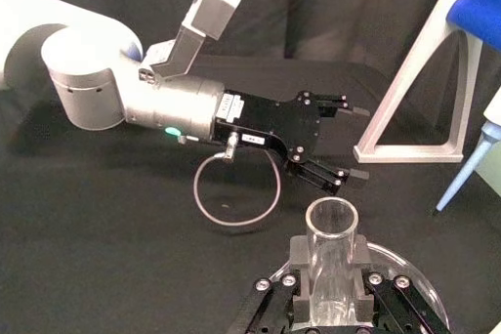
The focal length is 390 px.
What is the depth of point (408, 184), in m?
0.510
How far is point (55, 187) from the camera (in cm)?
40.3
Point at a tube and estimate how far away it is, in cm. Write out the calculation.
Pixel: (331, 216)
Edges: (309, 261), (352, 261)
Size in the image = 352 - 309 = 43 px
Physical size ≈ 1.6 cm
Depth = focal length · physical size / size in the image = 390 · 1.6 / 43 = 14.5 cm
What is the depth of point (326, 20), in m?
0.797
